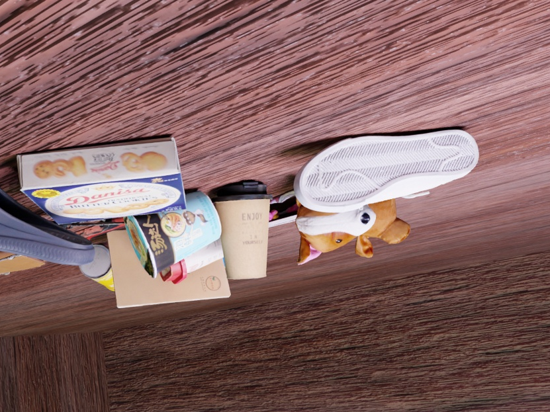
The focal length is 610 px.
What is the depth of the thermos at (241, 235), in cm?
92.5
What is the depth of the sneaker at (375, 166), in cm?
79.5
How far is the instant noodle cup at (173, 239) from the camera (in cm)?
89.5
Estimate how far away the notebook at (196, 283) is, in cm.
109.1
